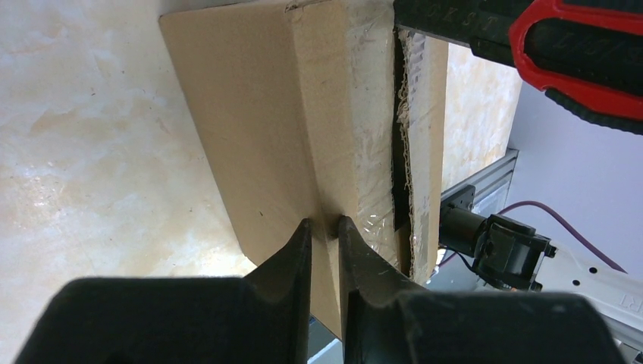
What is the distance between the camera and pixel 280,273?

3.3 in

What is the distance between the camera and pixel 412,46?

5.4 in

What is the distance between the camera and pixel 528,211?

28.0 in

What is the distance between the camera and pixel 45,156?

6.3 in

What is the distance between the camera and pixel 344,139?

5.2 in

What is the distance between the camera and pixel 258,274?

3.3 in

